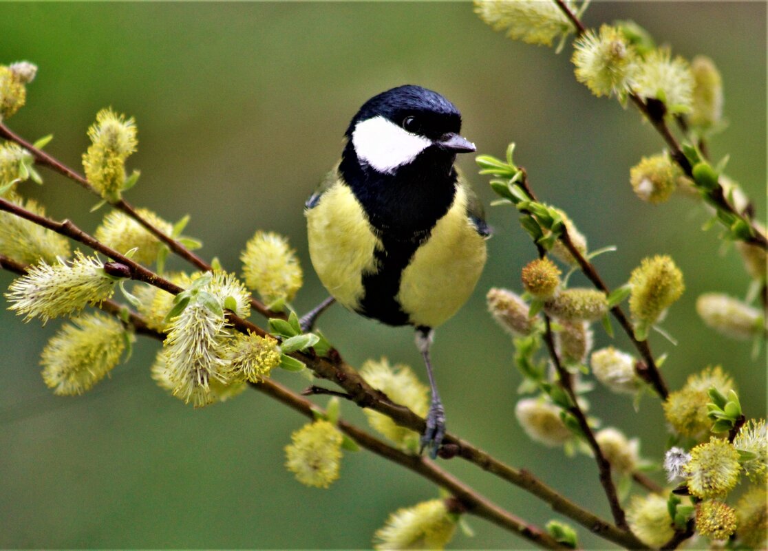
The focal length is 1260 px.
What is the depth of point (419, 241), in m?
0.364
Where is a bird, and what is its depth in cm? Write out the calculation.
Pixel: (400, 223)
Opposite edges: (394, 87), (422, 450)
Size in the image = sqrt((422 - 394)^2 + (450 - 87)^2) = 364 px
True size: about 10.6 cm
Depth = focal length * true size / size in the image = 1260 * 10.6 / 364 = 36.7 cm
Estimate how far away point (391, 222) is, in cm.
36.2
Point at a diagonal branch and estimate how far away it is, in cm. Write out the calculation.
Pixel: (585, 430)
Opposite edges: (544, 314), (627, 530)
Size in the image = sqrt((627 - 544)^2 + (530 - 314)^2) = 231 px
True size: about 5.7 cm
Depth = focal length * true size / size in the image = 1260 * 5.7 / 231 = 31.1 cm
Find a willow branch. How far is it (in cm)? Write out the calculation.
Pixel: (616, 311)
Opposite edges: (522, 168), (667, 393)
Size in the image = sqrt((667 - 522)^2 + (393 - 168)^2) = 268 px
True size: about 6.6 cm
Depth = focal length * true size / size in the image = 1260 * 6.6 / 268 = 31.0 cm
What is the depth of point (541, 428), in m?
0.332
